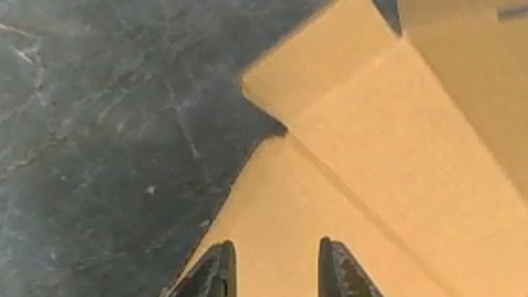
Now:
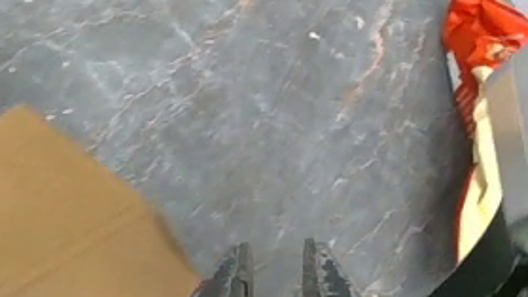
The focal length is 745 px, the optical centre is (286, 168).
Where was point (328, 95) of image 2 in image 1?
out of view
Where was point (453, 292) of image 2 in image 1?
moved
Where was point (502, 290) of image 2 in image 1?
moved
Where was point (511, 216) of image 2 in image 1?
moved
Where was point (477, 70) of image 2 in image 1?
out of view
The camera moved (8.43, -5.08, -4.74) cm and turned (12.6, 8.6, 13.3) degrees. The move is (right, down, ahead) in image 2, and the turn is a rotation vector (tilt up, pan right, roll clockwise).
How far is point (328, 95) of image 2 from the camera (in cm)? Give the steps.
Same point in image 1: out of view, so can't triangulate
Depth: about 51.6 cm
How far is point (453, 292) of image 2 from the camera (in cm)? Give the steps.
Same point in image 1: it moved, so can't triangulate
Depth: about 21.9 cm
